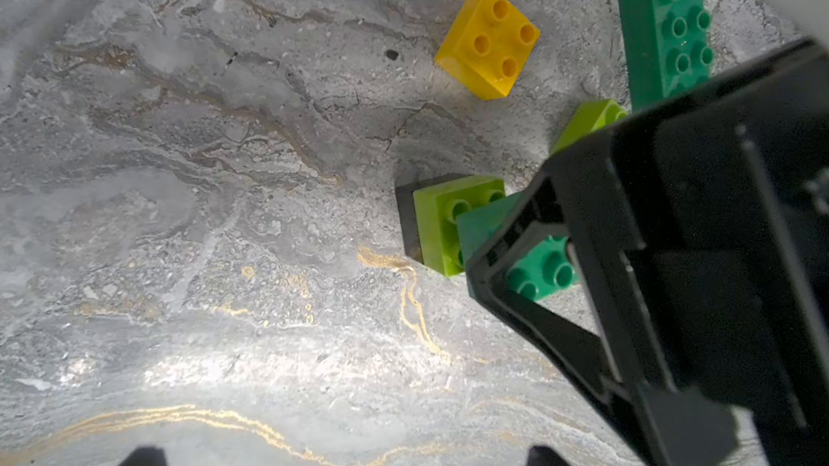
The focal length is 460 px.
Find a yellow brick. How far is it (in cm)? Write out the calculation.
Pixel: (489, 41)
Endpoints: (453, 24), (525, 64)
Size in pixels = √((525 - 453)² + (64 - 24)²) = 82 px
Real size ≈ 3.5 cm
Depth = focal length · real size / size in pixels = 460 · 3.5 / 82 = 19.6 cm
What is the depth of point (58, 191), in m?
0.173
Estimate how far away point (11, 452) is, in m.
0.178
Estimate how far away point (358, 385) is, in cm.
21.7
